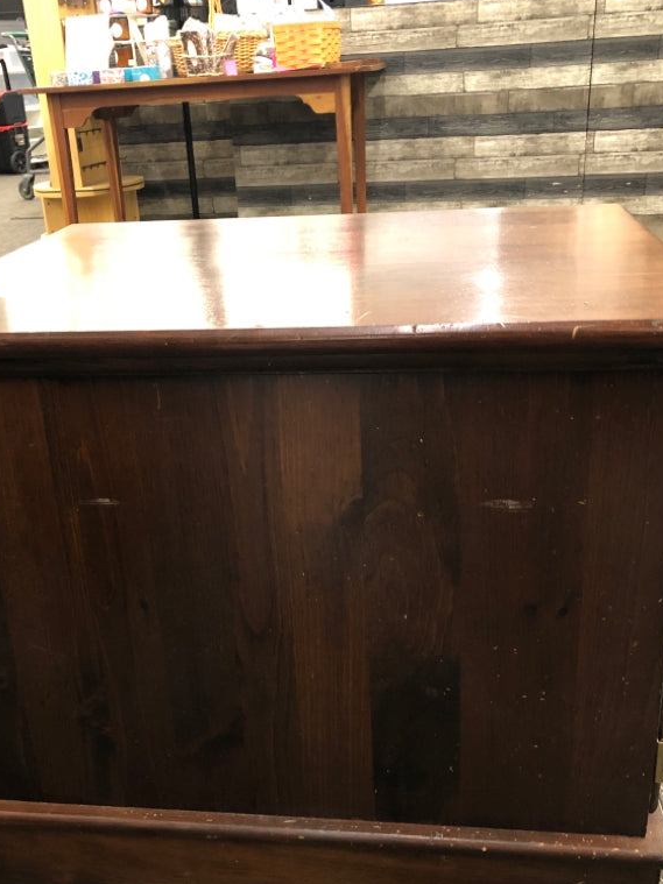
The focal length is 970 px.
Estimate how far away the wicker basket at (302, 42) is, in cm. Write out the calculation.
Edges: (273, 45), (341, 45)
Actual size ≈ 23.1 cm
Size in the image = 341 - 273 = 68 px
Distance = focal length * actual size / size in the image = 970 * 23.1 / 68 = 329.5 cm
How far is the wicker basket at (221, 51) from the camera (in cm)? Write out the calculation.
Edges: (169, 45), (261, 40)
Actual size ≈ 32.2 cm
Size in the image = sqrt((261 - 169)^2 + (45 - 40)^2) = 92 px
Distance = focal length * actual size / size in the image = 970 * 32.2 / 92 = 339.5 cm
